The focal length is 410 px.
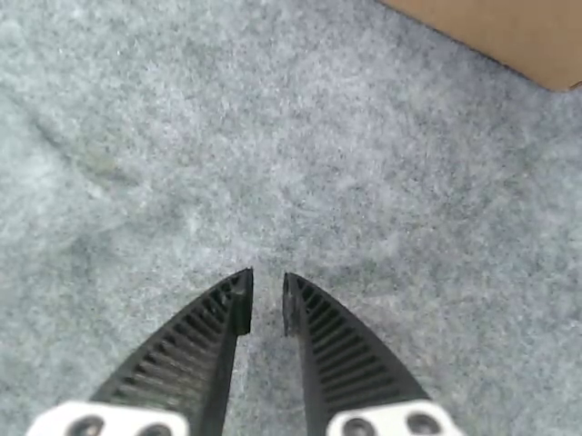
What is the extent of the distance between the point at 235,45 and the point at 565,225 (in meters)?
0.140

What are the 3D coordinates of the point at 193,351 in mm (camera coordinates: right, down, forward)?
(-25, 31, 96)

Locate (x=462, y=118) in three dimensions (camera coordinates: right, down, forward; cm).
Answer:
(6.1, -3.8, 15.4)

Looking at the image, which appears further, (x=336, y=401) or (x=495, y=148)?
(x=495, y=148)

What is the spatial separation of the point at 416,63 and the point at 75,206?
13.2cm

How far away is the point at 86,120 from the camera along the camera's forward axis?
0.469 feet

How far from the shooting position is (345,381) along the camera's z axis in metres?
0.089

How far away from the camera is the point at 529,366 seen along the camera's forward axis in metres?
0.151

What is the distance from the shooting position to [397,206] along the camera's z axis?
0.489 ft

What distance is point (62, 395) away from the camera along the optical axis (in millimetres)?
137

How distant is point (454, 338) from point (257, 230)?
8.1 cm

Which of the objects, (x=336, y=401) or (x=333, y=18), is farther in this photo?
(x=333, y=18)

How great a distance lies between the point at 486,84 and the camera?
0.156 m

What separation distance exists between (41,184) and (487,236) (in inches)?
6.22

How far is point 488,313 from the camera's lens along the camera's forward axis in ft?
0.493

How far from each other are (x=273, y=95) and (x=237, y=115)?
15 millimetres

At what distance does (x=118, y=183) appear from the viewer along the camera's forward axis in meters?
0.143

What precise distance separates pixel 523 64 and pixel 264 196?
106mm

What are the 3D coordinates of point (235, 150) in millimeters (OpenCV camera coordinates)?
(-23, -25, 147)

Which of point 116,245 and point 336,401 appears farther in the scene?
point 116,245

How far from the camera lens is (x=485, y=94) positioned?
15.6 cm
